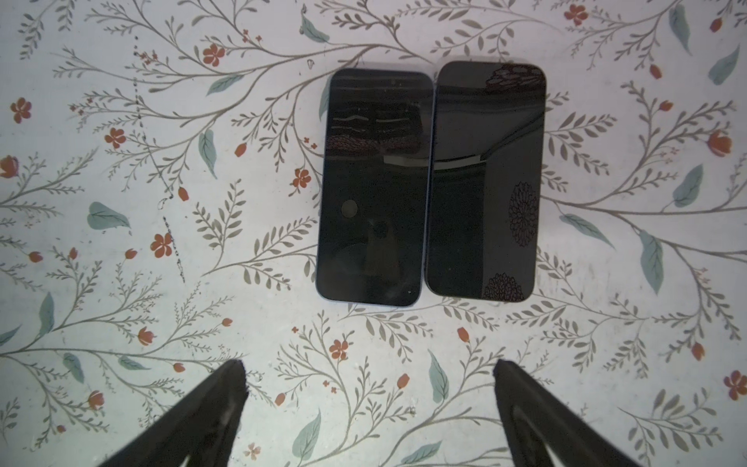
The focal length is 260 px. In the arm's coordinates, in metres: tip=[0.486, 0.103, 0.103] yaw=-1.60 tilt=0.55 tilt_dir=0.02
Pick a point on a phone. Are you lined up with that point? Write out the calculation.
Phone: at (379, 115)
Going straight down, the gripper lands at: (375, 319)
Error right in the picture: about 0.002 m
Error up in the picture: about 0.129 m
Picture right, in the arm's axes = (cos(yaw), sin(yaw)) = (cos(-1.60), sin(-1.60)) = (-0.029, -1.000)
Picture up, in the arm's axes = (-sin(yaw), cos(yaw)) = (1.000, -0.029)
Move = error right * picture right + error up * picture up = 0.002 * (-0.029, -1.000) + 0.129 * (1.000, -0.029) = (0.129, -0.006) m
New position = tip + move = (0.486, 0.103) + (0.129, -0.006) = (0.615, 0.097) m
Length of the move = sqrt(0.129^2 + (-0.006)^2) = 0.129 m
Lined up (within 0.02 m)? 0.129 >= 0.02, so no
